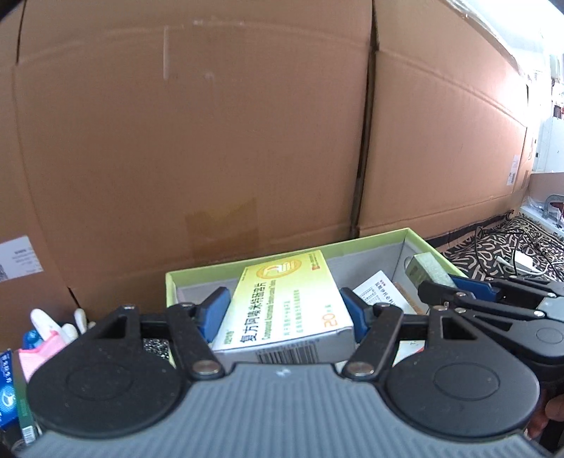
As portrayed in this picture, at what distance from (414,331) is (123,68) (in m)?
0.244

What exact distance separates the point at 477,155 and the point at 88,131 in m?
0.584

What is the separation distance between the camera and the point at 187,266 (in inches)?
9.80

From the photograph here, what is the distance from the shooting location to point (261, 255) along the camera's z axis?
286mm

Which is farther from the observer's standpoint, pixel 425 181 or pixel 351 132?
pixel 425 181

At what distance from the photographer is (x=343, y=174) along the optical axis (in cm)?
28.8

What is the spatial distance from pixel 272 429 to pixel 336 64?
0.276m

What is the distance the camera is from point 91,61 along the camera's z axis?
5.01 inches

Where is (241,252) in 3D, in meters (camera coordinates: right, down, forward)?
(-0.044, 0.024, 0.272)

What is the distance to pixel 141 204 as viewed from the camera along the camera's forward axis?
20.1cm

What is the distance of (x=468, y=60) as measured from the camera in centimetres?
28.3

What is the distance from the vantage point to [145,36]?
139 millimetres

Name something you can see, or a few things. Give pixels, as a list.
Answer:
- yellow box (285, 302)

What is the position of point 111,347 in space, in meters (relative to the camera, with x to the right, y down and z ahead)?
(-0.051, 0.035, 0.060)

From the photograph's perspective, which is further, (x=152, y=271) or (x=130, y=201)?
(x=152, y=271)

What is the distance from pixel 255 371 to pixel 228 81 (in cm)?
20.7

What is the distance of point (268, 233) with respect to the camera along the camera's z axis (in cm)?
27.7
